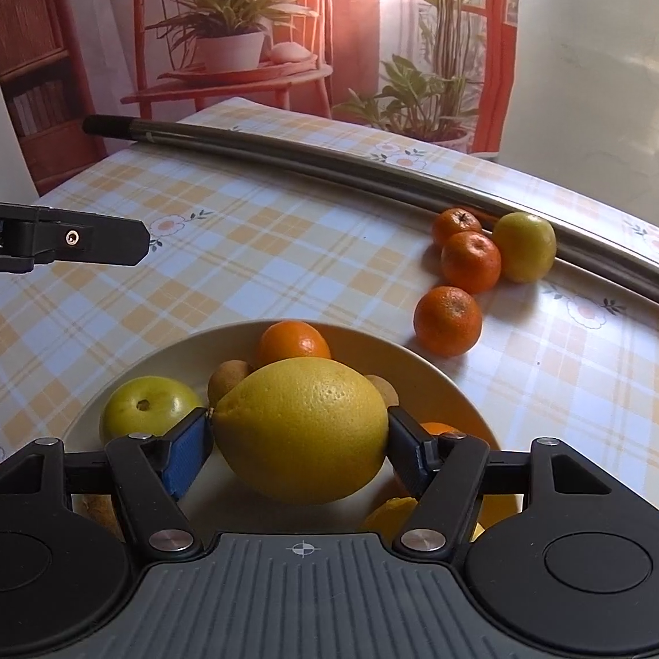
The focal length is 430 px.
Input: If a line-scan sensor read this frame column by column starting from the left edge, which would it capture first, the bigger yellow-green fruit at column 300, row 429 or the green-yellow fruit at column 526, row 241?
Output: the bigger yellow-green fruit
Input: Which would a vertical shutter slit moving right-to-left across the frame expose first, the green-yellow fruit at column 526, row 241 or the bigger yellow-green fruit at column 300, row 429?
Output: the green-yellow fruit
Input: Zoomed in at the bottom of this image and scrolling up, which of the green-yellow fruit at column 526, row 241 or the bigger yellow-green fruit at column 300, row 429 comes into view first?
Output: the bigger yellow-green fruit
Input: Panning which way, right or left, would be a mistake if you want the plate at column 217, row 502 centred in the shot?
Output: right
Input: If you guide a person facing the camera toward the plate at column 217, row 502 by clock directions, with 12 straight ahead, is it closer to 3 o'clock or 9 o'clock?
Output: 3 o'clock
